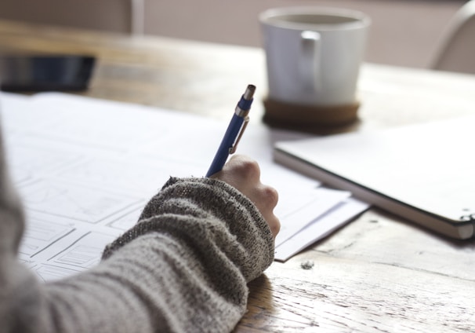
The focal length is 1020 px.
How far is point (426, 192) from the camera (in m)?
0.729
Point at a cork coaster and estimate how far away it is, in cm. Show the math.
Position in the image: (308, 115)
Endpoints: (264, 115), (357, 116)
Span in the image = √((357 - 264)² + (116 - 115)²) = 93 px
Actual span ≈ 8.6 cm
Distance from the camera = focal length · actual span / span in the image = 1020 · 8.6 / 93 = 94.3 cm
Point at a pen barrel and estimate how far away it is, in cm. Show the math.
Position in the image: (226, 144)
Endpoints: (208, 176), (239, 116)
Span in the image = √((239 - 208)² + (176 - 116)²) = 68 px
Actual span ≈ 4.3 cm
Distance from the camera = focal length · actual span / span in the image = 1020 · 4.3 / 68 = 64.5 cm
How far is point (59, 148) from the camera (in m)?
0.855
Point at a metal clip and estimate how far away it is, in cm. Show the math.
Position in the image: (239, 136)
Endpoints: (230, 153), (248, 116)
Span in the image = √((248 - 230)² + (153 - 116)²) = 41 px
Actual span ≈ 2.6 cm
Distance from the camera = focal length · actual span / span in the image = 1020 · 2.6 / 41 = 64.7 cm
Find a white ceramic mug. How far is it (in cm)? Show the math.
Position in the image: (313, 53)
Endpoints: (266, 53), (364, 54)
Span in the image = √((364 - 266)² + (54 - 53)²) = 98 px
Actual span ≈ 8.9 cm
Distance from the camera = focal length · actual span / span in the image = 1020 · 8.9 / 98 = 92.6 cm
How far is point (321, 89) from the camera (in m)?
0.935
